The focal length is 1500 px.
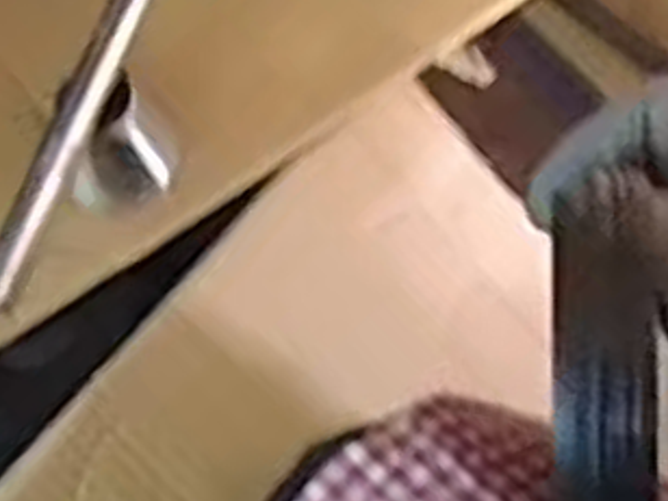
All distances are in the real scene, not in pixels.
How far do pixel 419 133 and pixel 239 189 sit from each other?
90mm

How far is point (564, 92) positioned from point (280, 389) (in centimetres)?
52.7

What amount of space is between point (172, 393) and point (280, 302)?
0.07 metres

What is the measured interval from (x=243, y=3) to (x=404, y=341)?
0.18 meters

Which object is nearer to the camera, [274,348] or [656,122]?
[656,122]

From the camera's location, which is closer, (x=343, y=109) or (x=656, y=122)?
(x=656, y=122)

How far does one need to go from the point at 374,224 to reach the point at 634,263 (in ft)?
0.86

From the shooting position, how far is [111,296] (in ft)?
2.18

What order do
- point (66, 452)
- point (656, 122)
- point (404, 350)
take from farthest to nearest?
point (404, 350) > point (66, 452) > point (656, 122)

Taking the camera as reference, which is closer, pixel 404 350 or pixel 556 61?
pixel 404 350

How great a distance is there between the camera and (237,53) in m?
0.70

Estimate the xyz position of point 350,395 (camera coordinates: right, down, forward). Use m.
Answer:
(0.007, 0.067, 0.696)

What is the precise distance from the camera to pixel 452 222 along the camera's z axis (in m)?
0.71

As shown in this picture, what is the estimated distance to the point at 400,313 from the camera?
0.71m

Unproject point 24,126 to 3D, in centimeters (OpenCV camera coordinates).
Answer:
(-14.6, -5.9, 69.9)

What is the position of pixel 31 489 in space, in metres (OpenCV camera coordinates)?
(-0.128, 0.101, 0.630)

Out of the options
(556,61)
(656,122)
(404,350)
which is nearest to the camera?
(656,122)

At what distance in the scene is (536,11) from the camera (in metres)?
1.11

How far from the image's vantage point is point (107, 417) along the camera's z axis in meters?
0.65

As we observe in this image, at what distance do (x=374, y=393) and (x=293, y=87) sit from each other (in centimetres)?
14.7

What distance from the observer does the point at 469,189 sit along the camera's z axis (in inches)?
28.11

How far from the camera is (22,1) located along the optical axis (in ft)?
2.36

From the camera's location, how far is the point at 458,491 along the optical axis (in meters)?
0.50
